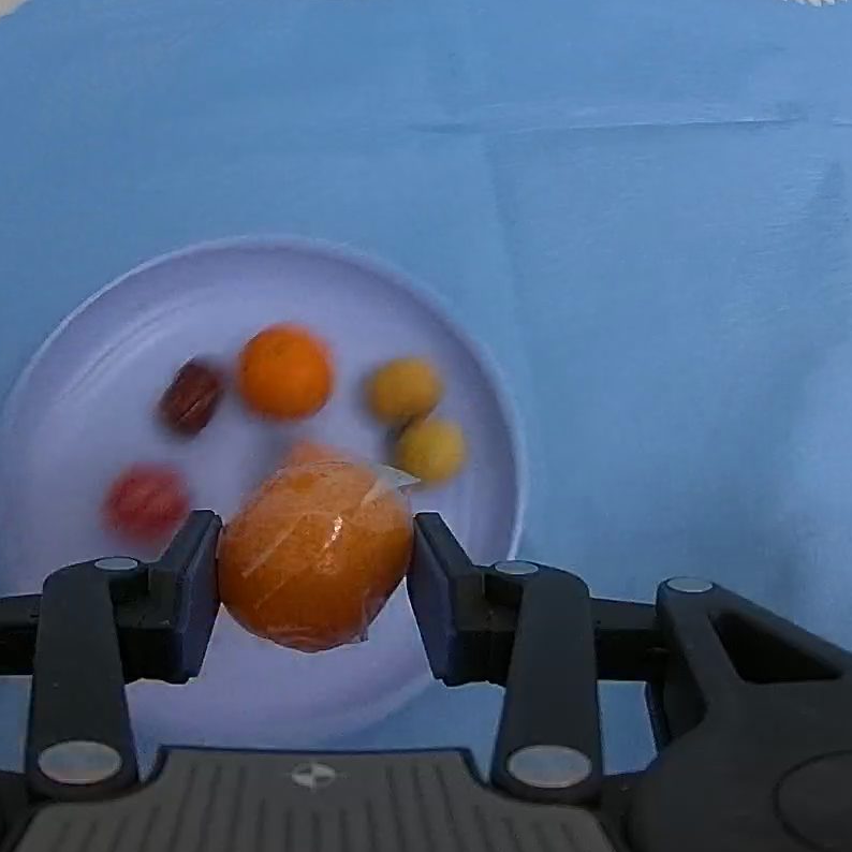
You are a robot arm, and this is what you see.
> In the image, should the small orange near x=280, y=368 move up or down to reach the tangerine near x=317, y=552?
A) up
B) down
B
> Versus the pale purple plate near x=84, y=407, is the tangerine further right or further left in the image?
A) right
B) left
A
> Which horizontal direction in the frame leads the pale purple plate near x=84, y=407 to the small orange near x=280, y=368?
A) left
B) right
B
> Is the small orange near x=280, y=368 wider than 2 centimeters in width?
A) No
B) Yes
B
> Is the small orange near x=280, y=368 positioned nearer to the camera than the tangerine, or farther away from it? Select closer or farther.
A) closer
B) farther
B
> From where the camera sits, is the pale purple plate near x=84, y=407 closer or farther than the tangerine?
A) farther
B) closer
A
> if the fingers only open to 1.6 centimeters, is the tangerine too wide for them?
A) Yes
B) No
A
